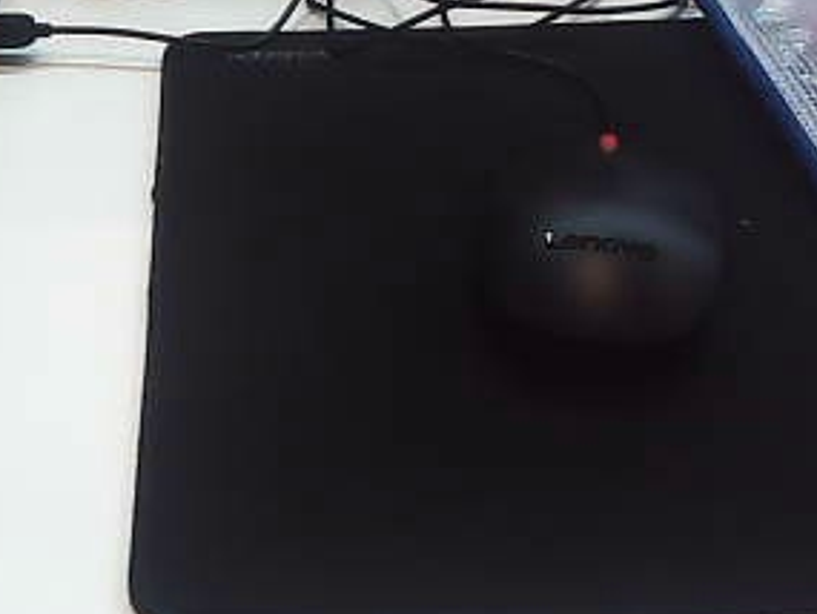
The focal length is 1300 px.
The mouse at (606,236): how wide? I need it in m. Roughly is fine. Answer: ~0.06 metres
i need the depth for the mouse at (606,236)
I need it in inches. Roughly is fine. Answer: ~13 inches
